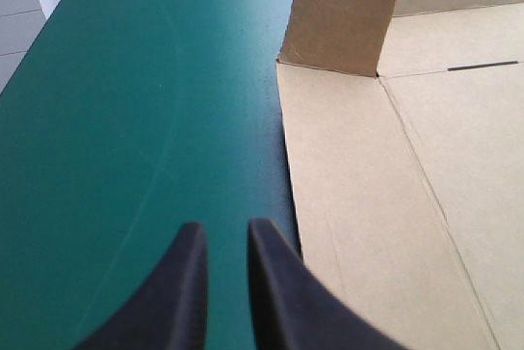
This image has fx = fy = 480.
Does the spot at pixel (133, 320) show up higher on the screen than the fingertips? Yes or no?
no

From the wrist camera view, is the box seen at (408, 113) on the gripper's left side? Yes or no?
no

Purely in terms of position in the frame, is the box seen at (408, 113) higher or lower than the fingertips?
higher

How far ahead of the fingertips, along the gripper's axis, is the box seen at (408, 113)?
approx. 11 inches

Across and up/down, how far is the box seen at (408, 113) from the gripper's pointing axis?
right: 6 inches, down: 2 inches

